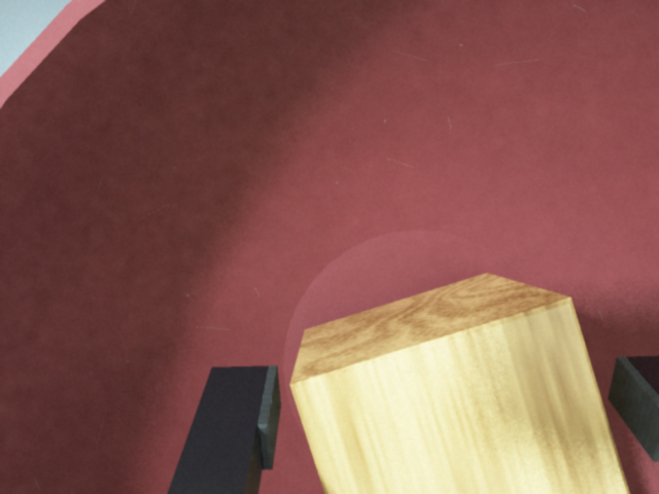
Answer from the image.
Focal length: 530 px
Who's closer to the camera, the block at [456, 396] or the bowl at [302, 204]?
block
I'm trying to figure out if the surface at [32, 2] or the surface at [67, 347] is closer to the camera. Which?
surface at [67, 347]
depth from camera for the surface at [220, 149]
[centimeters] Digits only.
12.9
